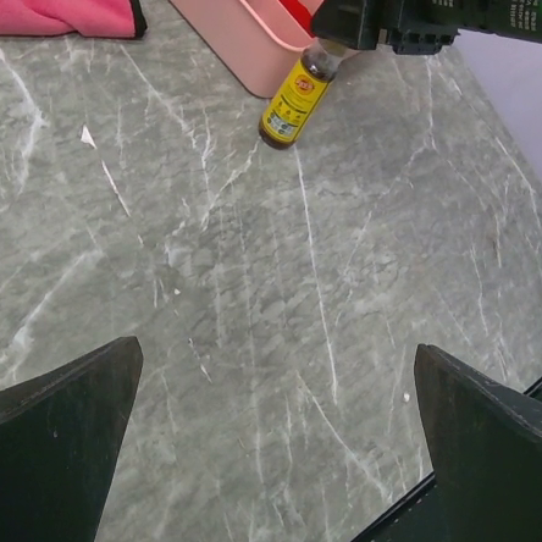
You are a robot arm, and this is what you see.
Would the small yellow bottle remain out ahead of the end effector after it moves 18 inches forward?

Nope

Where does the small yellow bottle sit laterally compared with the fingertips? Give it in inches. Number only. Count right as positive.

+0.2

